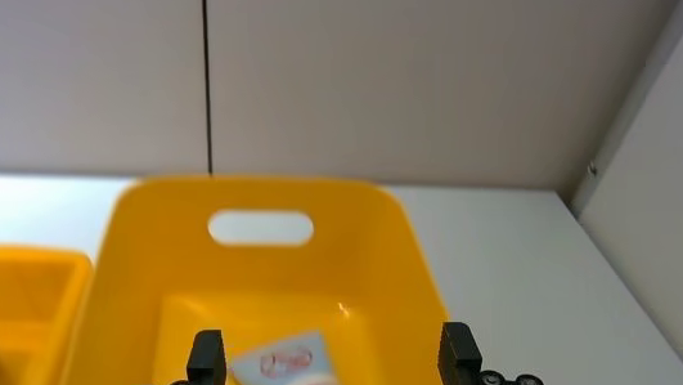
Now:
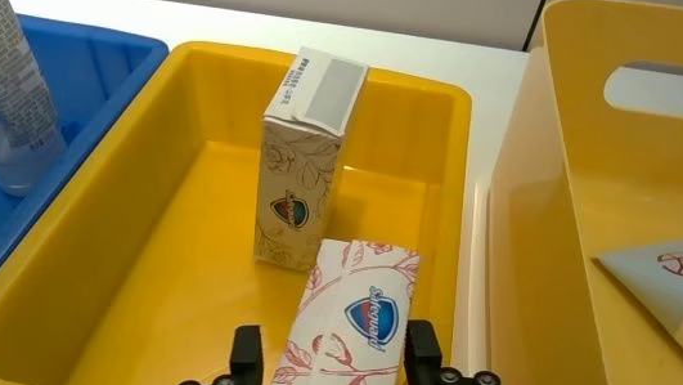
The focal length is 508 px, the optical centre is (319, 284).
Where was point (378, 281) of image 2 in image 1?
out of view
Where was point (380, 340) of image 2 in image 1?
out of view
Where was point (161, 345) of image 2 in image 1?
out of view
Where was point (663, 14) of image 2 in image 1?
[216, 187]
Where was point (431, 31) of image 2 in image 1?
[120, 174]
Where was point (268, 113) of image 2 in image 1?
out of view
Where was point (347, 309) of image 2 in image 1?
out of view
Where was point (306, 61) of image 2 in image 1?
out of view
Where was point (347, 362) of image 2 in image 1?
out of view
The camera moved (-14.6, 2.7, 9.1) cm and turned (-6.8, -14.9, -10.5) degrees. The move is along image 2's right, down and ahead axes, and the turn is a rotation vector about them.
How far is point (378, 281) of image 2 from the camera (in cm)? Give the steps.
In image 1: out of view, so can't triangulate
Depth ≈ 15.9 cm
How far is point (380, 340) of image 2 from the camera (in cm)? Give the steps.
In image 1: out of view, so can't triangulate
Depth ≈ 14.7 cm
